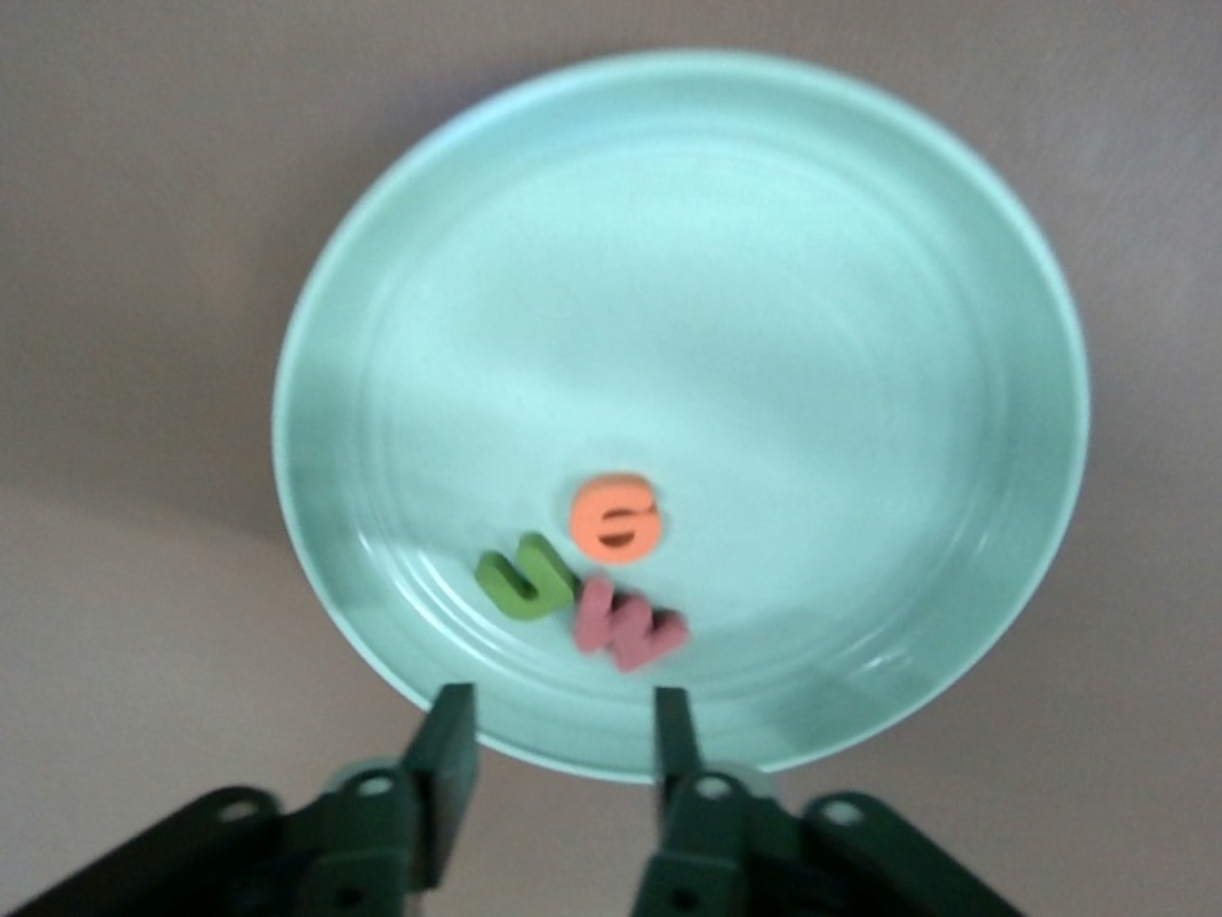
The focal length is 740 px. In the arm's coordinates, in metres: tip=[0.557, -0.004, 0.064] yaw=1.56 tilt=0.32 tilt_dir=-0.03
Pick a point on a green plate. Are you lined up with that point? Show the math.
Green plate: pixel (718, 276)
Where the gripper would land: (577, 582)
Offset right in the image ≈ 0.038 m
Offset up in the image ≈ 0.087 m
Image right, in the arm's axes = (cos(yaw), sin(yaw)) = (cos(1.56), sin(1.56)) = (0.011, 1.000)
Image up, in the arm's axes = (-sin(yaw), cos(yaw)) = (-1.000, 0.011)
Move = offset right * image right + offset up * image up = 0.038 * (0.011, 1.000) + 0.087 * (-1.000, 0.011) = (-0.087, 0.039) m
Target = tip + move = (0.557, -0.004) + (-0.087, 0.039) = (0.470, 0.035) m
Length of the move = sqrt((-0.087)^2 + 0.039^2) = 0.095 m
Lined up (within 0.02 m)? 0.095 >= 0.02, so no
